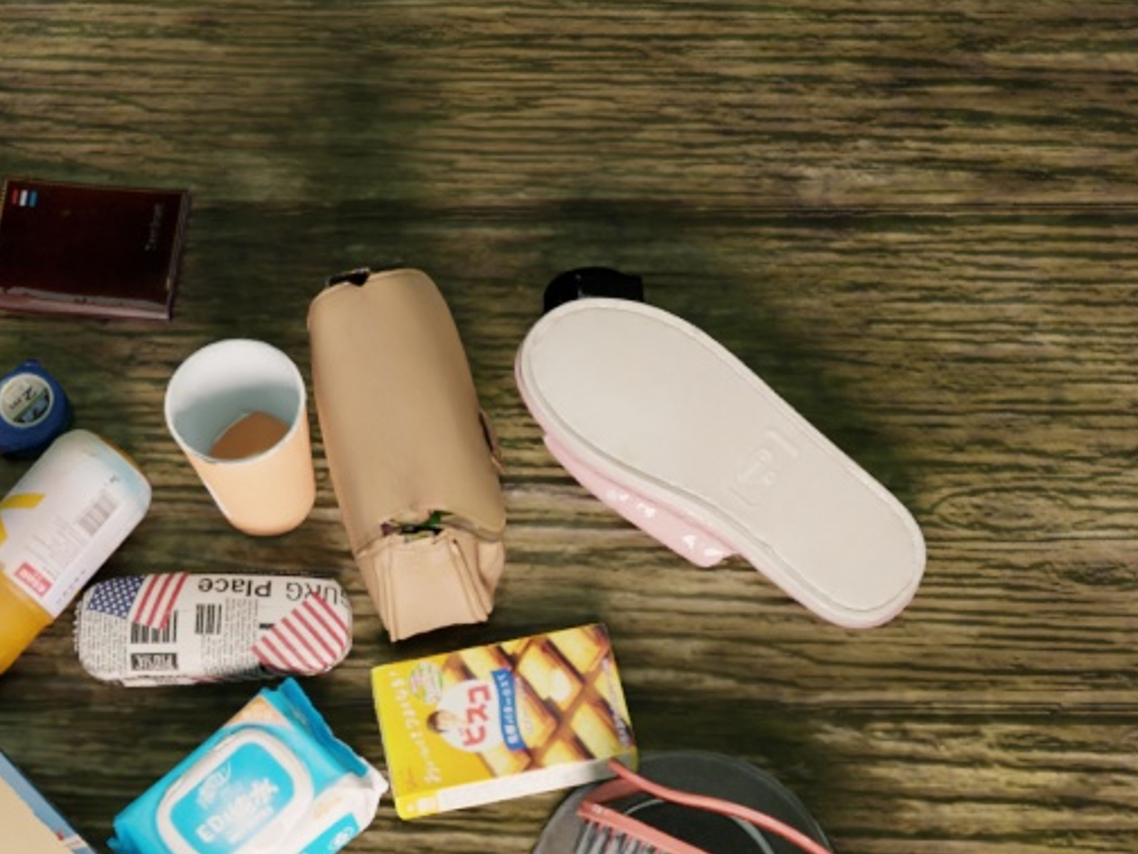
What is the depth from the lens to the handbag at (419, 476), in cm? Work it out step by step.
Opposite edges: (361, 268), (452, 627)
Actual size parallel to the image plane ≈ 21.2 cm
Size in the image = √((452 - 361)² + (627 - 268)²) = 370 px
Focal length ≈ 2070 px
Distance from the camera = focal length · actual size / size in the image = 2070 · 21.2 / 370 = 118.6 cm
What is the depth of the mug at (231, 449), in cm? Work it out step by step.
Opposite edges: (248, 339), (249, 535)
Actual size parallel to the image plane ≈ 11.4 cm
Size in the image = √((249 - 248)² + (535 - 339)²) = 196 px
Distance from the camera = focal length · actual size / size in the image = 2070 · 11.4 / 196 = 120.4 cm
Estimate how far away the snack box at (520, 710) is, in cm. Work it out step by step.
Opposite edges: (383, 746), (626, 698)
Actual size parallel to the image plane ≈ 14.2 cm
Size in the image = √((626 - 383)² + (746 - 698)²) = 248 px
Distance from the camera = focal length · actual size / size in the image = 2070 · 14.2 / 248 = 118.5 cm
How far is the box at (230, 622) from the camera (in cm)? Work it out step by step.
Opposite edges: (75, 629), (351, 629)
Actual size parallel to the image plane ≈ 16.2 cm
Size in the image = 351 - 75 = 276 px
Distance from the camera = focal length · actual size / size in the image = 2070 · 16.2 / 276 = 121.5 cm
